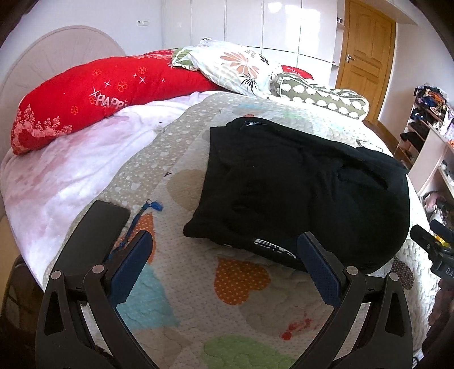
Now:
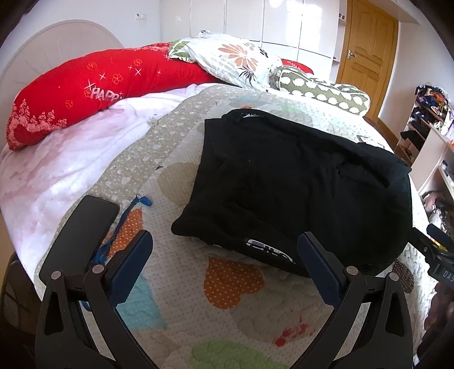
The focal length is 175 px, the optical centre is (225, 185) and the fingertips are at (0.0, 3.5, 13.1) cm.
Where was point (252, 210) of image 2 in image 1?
[257, 213]
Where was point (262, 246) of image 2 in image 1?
[268, 245]
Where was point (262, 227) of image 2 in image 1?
[268, 228]
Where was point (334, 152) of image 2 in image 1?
[334, 157]
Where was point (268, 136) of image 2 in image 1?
[271, 143]
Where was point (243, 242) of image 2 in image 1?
[251, 242]
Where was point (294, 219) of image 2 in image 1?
[297, 221]
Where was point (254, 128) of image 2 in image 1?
[258, 136]
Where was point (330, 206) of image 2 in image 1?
[331, 208]
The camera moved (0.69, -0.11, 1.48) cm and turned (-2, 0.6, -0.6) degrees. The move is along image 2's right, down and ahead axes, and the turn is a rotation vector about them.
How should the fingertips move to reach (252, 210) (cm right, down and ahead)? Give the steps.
In image 1: (257, 213)
Lens distortion: small
Corrected for the turn = (257, 213) rotated by (2, -0.6, 0.6) degrees = (255, 207)
Parallax in x = 255 - 252 = 3 px, too small to triangulate
Estimated depth ~ 20.1 cm
Right of the camera = (x - centre x) * depth / focal length = (252 - 225) * 20.1 / 175 = 3.1 cm
Down from the camera = (y - centre y) * depth / focal length = (210 - 185) * 20.1 / 175 = 2.9 cm
Offset = (right, down, depth) - fingertips = (3.1, 2.9, 20.1) - (0.0, 3.5, 13.1) = (3.1, -0.6, 7.0) cm
Is that point where the fingertips would close? no
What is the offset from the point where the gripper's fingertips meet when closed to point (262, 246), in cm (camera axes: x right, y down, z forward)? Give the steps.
In image 1: (268, 245)
Lens distortion: small
Corrected for the turn = (268, 245) rotated by (2, -0.6, 0.6) degrees = (265, 239)
Parallax in y = 239 - 246 = -7 px, too small to triangulate
Estimated depth ~ 14.1 cm
Right of the camera ~ 3.2 cm
Down from the camera ~ 5.2 cm
Offset = (right, down, depth) - fingertips = (3.2, 5.2, 14.1) - (0.0, 3.5, 13.1) = (3.2, 1.7, 1.0) cm
Is that point where the fingertips would close? no
